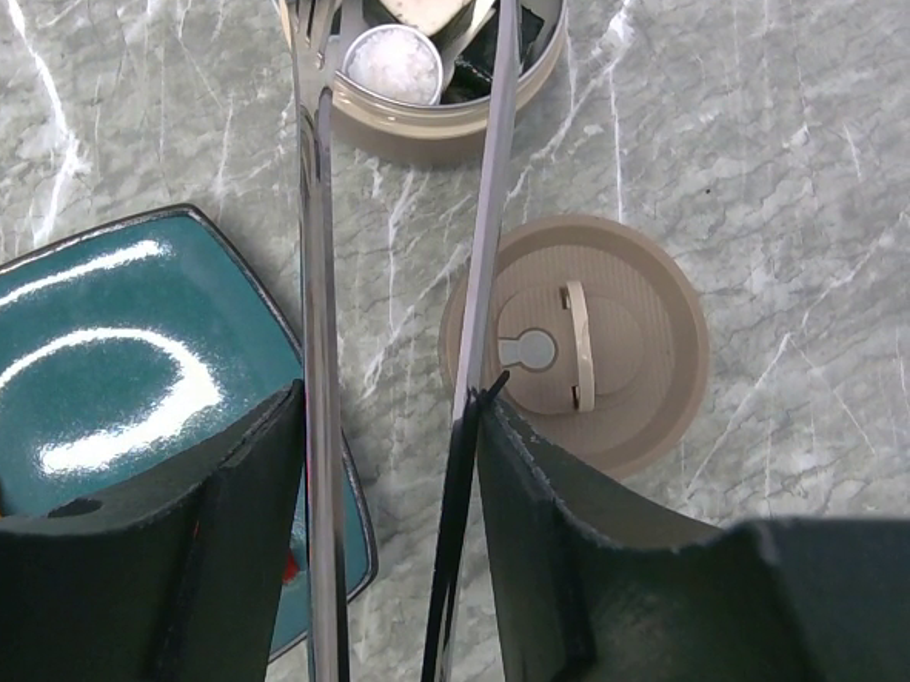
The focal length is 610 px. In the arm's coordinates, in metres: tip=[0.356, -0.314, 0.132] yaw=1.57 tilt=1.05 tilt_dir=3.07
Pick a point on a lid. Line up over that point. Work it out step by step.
Lid: pixel (624, 341)
Going straight down, the gripper lands at: (372, 411)
Gap right in the picture ≈ 0.106 m
Gap up in the picture ≈ 0.031 m
Picture right, in the arm's axes = (cos(yaw), sin(yaw)) = (cos(1.57), sin(1.57)) = (0.001, 1.000)
Picture up, in the arm's axes = (-sin(yaw), cos(yaw)) = (-1.000, 0.001)
Move = gap right · picture right + gap up · picture up = 0.106 · (0.001, 1.000) + 0.031 · (-1.000, 0.001) = (-0.031, 0.106) m
New position = tip + move = (0.356, -0.314) + (-0.031, 0.106) = (0.325, -0.208) m
Length of the move = √((-0.031)² + 0.106²) = 0.110 m
Lined up before moving (within 0.02 m)? 0.110 ≥ 0.02, so no
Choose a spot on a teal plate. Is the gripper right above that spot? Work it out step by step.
Teal plate: pixel (94, 356)
Going straight down, the gripper lands at: (372, 411)
Gap right in the picture ≈ -0.113 m
Gap up in the picture ≈ 0.021 m
Picture right, in the arm's axes = (cos(yaw), sin(yaw)) = (cos(1.57), sin(1.57)) = (0.001, 1.000)
Picture up, in the arm's axes = (-sin(yaw), cos(yaw)) = (-1.000, 0.001)
Move = gap right · picture right + gap up · picture up = -0.113 · (0.001, 1.000) + 0.021 · (-1.000, 0.001) = (-0.021, -0.113) m
New position = tip + move = (0.356, -0.314) + (-0.021, -0.113) = (0.335, -0.427) m
Length of the move = √((-0.021)² + (-0.113)²) = 0.115 m
Lined up (within 0.02 m)? 0.115 ≥ 0.02, so no
